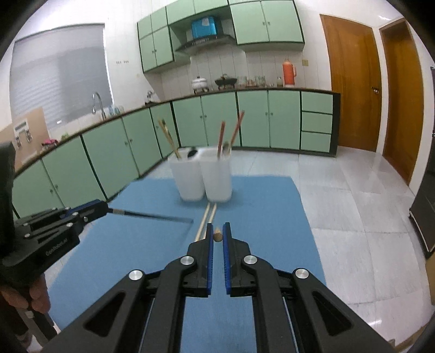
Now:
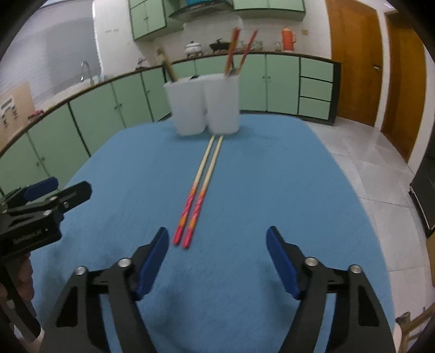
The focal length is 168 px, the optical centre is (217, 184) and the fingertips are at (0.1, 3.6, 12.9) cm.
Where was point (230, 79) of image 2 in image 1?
[222, 161]
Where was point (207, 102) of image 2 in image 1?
[203, 178]
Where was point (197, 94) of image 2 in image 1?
[195, 172]
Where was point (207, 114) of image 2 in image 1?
[204, 185]
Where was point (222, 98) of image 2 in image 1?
[215, 176]
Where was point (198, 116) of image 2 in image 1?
[197, 187]
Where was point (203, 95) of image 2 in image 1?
[200, 172]
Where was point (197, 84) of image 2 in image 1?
[194, 164]
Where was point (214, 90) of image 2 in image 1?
[208, 169]
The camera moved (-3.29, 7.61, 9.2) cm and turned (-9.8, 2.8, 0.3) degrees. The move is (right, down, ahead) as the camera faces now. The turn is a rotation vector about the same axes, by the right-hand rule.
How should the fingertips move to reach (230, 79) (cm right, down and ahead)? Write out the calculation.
In image 1: (222, 161)
Lens distortion: too large to triangulate
Depth ~ 25.6 cm
Right of the camera ~ 2.4 cm
Down from the camera ~ -19.0 cm
From the fingertips = (right, down, depth) - fingertips = (2.4, -19.0, 25.6) - (0.1, 3.6, 12.9) = (2.3, -22.6, 12.7) cm
Would the fingertips close on that exact spot? no
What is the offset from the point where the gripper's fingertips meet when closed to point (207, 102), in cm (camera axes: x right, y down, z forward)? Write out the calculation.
In image 1: (203, 178)
Lens distortion: too large to triangulate
Depth ~ 29.9 cm
Right of the camera ~ -2.1 cm
Down from the camera ~ -16.2 cm
From the fingertips = (right, down, depth) - fingertips = (-2.1, -16.2, 29.9) - (0.1, 3.6, 12.9) = (-2.2, -19.8, 17.0) cm
Would the fingertips close on that exact spot? no
